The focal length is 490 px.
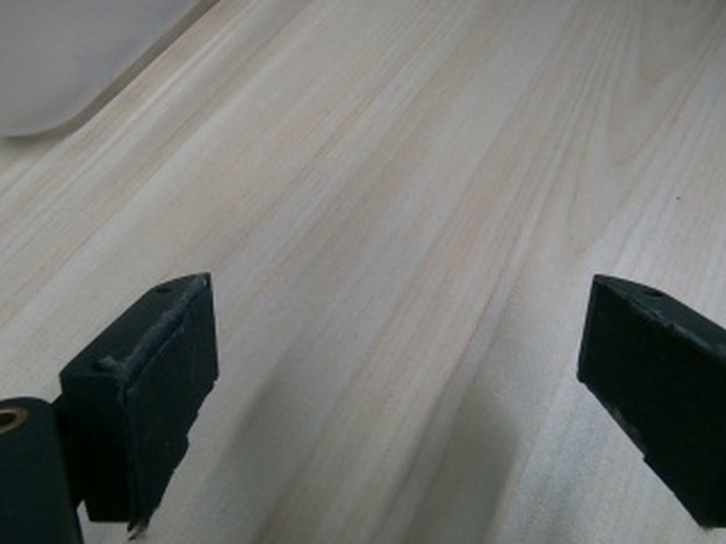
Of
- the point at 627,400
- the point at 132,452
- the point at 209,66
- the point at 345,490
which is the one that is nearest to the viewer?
the point at 132,452

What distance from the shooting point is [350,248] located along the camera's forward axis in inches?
5.53

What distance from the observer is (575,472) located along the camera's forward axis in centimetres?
11.7

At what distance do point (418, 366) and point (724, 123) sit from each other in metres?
0.142

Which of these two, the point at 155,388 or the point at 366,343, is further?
the point at 366,343

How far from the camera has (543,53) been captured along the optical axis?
18.1cm

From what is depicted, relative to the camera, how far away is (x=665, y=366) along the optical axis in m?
0.075

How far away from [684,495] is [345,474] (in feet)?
0.220

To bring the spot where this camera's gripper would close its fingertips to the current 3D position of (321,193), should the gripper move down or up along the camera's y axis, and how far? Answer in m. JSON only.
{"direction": "up", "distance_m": 0.031}

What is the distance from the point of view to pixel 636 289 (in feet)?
0.284

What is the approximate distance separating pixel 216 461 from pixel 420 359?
55mm

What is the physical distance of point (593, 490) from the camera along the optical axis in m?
0.115

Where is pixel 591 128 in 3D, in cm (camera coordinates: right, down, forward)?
(7.7, -4.9, 16.6)

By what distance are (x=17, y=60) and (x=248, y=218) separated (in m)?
0.072

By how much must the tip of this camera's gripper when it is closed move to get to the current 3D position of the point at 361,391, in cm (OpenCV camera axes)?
(-0.8, 2.2, 0.9)

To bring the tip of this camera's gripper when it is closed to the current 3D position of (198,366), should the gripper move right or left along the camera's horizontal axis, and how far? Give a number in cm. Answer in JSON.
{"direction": "left", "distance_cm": 3.6}

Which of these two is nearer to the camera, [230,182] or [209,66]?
[230,182]

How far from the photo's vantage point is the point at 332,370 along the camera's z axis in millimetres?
124

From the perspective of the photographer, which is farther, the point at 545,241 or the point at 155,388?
the point at 545,241

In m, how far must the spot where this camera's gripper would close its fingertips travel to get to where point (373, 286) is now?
0.023

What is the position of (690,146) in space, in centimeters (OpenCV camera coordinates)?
(11.0, -4.2, 16.5)

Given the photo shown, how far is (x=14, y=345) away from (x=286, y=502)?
79 mm

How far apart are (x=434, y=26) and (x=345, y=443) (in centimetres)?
15.3

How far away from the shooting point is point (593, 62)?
181 millimetres

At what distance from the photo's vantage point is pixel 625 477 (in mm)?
117

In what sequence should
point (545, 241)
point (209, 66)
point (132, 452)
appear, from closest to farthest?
point (132, 452)
point (545, 241)
point (209, 66)

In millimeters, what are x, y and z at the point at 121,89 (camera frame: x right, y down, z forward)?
(-80, -61, 161)
